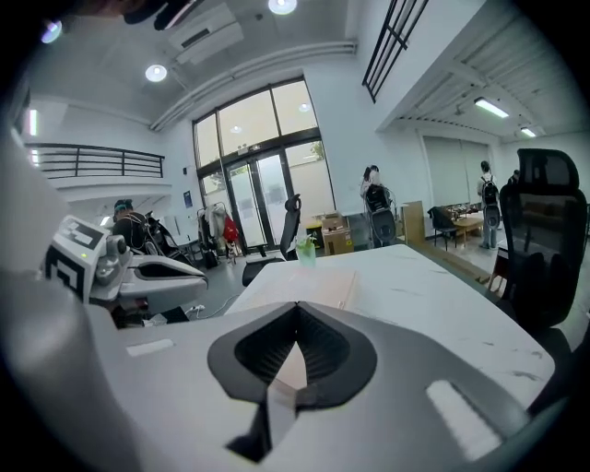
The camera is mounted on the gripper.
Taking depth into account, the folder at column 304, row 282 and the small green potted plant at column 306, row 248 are 0.19 m apart.
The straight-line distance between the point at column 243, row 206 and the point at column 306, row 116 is 2.65 m.
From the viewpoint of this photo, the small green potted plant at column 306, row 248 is 0.54 m away.
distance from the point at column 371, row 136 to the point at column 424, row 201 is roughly 1.78 m
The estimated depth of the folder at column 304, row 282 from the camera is 0.37 m.
